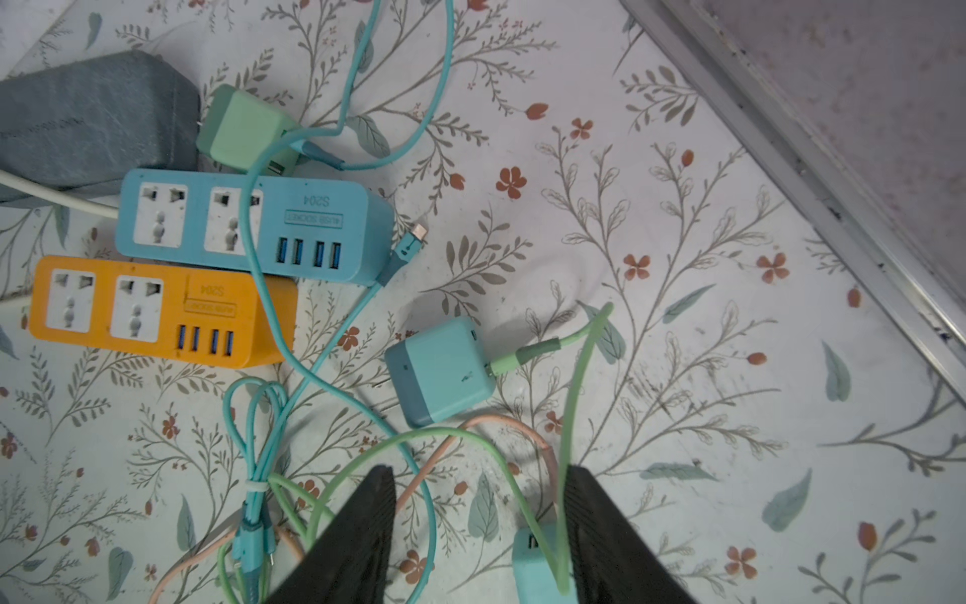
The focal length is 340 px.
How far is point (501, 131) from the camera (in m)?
0.193
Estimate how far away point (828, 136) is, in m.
0.201
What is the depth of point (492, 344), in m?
0.190
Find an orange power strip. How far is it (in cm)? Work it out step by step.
Location: (179, 313)
Opposite edges: (154, 355), (163, 265)
Apparent size = √((163 - 154)² + (355 - 265)²) = 90 px
True size ≈ 4.8 cm
Depth = focal length × true size / apparent size = 340 × 4.8 / 90 = 18.1 cm
